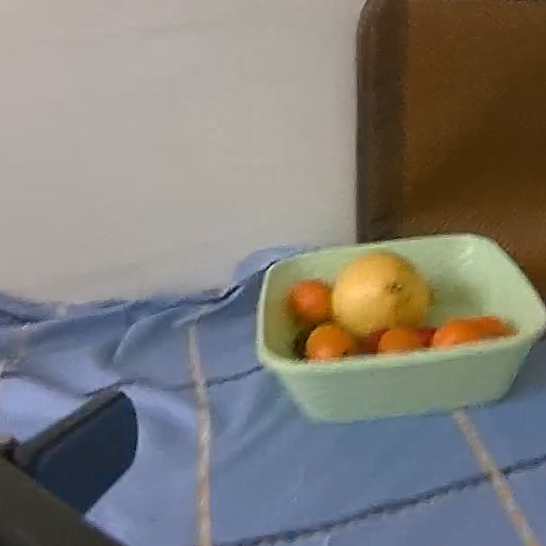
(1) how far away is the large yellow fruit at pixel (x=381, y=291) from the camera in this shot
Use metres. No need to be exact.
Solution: Close to 0.43 metres.
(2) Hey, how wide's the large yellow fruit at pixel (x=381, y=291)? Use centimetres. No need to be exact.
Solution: Just about 6 centimetres.
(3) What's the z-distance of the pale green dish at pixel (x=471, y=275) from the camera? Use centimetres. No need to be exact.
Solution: The camera is 50 centimetres from the pale green dish at pixel (x=471, y=275).
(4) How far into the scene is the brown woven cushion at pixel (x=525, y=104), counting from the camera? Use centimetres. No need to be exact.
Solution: The brown woven cushion at pixel (x=525, y=104) sits about 55 centimetres away.
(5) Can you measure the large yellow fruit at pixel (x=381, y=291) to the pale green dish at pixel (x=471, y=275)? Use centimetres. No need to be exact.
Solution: It's about 10 centimetres.
